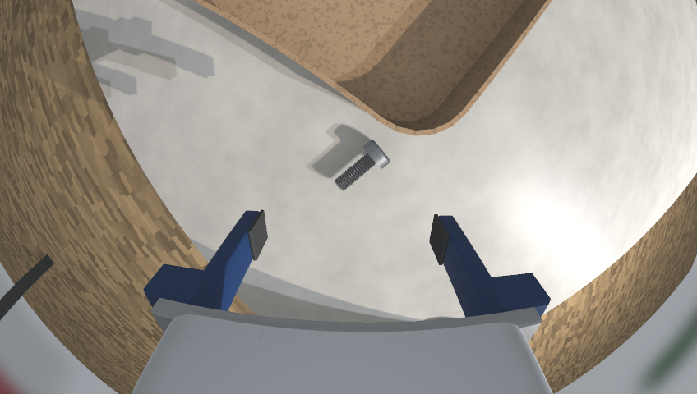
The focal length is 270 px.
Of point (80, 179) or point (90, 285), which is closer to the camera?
point (80, 179)

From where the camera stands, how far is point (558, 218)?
0.250m

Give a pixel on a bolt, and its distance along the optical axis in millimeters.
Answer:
[363, 165], 202 millimeters

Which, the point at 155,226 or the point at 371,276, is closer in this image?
the point at 371,276

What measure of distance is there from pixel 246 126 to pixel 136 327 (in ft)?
6.555

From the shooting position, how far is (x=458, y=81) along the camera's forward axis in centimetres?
19.0

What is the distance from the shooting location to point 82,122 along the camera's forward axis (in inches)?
30.18

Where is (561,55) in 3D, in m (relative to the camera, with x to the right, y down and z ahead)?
(0.207, -0.138, 0.177)

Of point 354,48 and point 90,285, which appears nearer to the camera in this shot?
point 354,48

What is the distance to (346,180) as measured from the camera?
0.676ft

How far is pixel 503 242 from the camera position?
257 mm

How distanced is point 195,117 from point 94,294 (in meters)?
2.049

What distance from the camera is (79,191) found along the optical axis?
2.940ft

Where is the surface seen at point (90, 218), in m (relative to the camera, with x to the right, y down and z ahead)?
(-1.365, 0.115, 0.959)

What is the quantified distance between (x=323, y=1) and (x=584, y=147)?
0.300m

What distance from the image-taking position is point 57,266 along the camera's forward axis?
1105 mm

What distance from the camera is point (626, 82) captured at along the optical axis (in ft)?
0.592

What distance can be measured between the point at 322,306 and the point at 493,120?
256mm
